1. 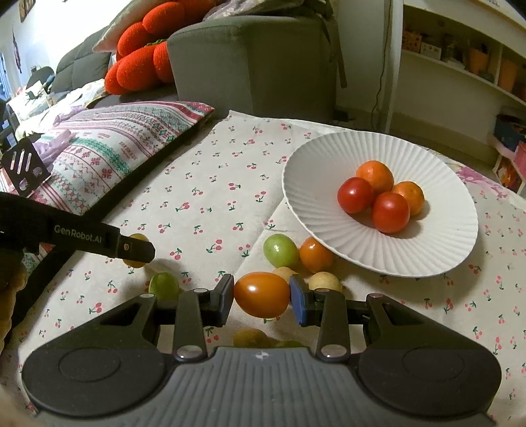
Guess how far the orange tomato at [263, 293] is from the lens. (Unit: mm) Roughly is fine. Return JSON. {"value_mm": 130}
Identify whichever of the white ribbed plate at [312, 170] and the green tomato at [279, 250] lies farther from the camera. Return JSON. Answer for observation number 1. {"value": "white ribbed plate"}
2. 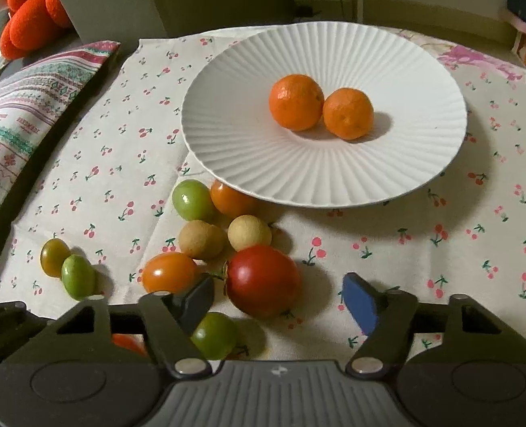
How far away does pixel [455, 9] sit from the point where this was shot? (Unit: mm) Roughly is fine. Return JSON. {"value_mm": 801}
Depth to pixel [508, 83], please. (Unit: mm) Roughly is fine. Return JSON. {"value_mm": 233}
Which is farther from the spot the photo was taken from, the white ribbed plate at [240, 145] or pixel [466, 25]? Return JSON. {"value": "pixel [466, 25]"}
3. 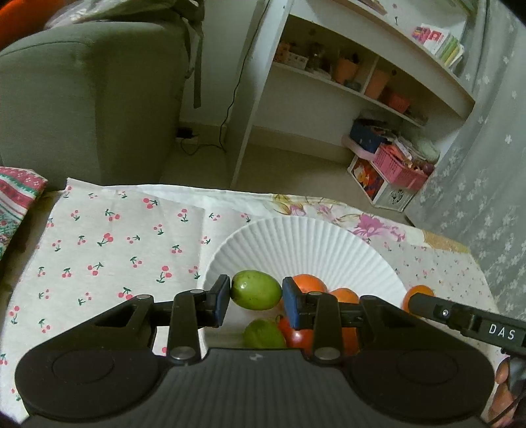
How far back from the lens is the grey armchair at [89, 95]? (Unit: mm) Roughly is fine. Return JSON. {"value_mm": 175}
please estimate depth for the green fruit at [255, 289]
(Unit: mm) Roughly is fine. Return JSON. {"value_mm": 148}
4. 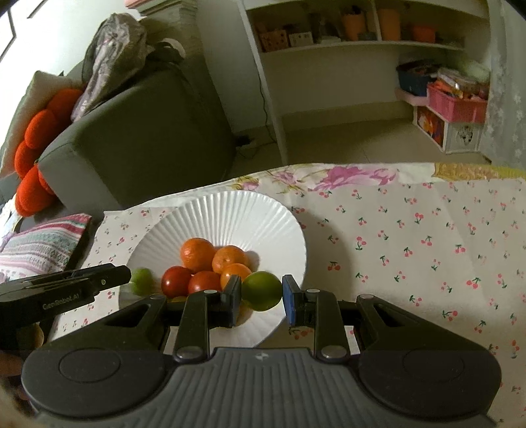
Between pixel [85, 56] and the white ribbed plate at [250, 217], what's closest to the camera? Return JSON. {"value": "white ribbed plate at [250, 217]"}
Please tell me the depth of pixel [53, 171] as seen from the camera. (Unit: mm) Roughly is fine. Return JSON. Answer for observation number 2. {"value_mm": 281}
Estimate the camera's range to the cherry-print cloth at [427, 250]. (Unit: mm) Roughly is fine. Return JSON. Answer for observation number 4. {"value_mm": 224}
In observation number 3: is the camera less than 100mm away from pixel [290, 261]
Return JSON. {"value": false}
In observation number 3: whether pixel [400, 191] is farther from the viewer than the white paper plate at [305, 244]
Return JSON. {"value": true}
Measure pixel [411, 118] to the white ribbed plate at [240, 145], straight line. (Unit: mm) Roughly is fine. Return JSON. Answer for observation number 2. {"value_mm": 128}
